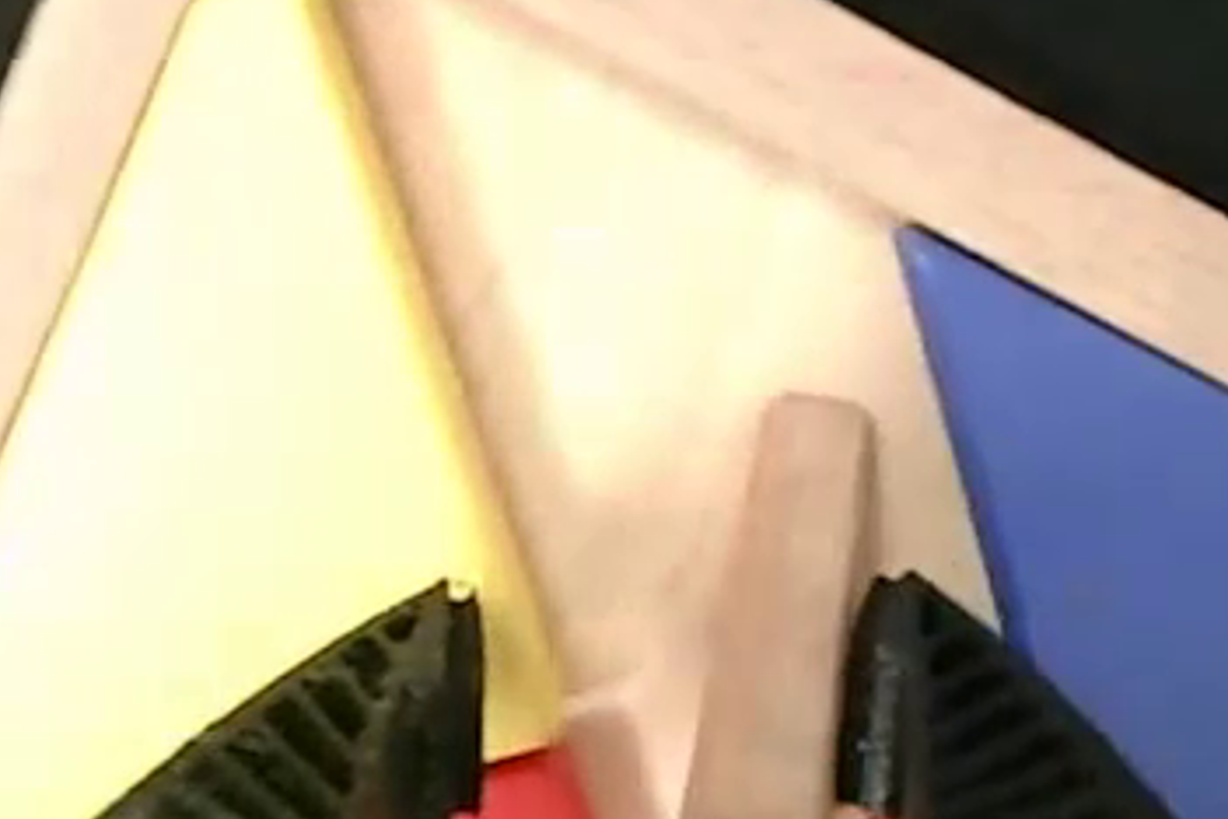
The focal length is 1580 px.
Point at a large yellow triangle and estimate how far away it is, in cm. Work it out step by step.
Position in the image: (239, 467)
Edge pixels: (21, 403), (540, 622)
Span in pixels = sqrt((540 - 21)^2 + (622 - 403)^2) = 563 px
Physical span ≈ 4.6 cm
Distance = focal length * physical span / span in pixels = 1580 * 4.6 / 563 = 12.9 cm
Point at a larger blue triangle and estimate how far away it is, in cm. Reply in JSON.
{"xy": [1205, 565], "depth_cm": 12.8}
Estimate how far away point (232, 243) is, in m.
0.126
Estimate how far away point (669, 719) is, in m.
0.138
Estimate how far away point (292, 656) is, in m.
0.134
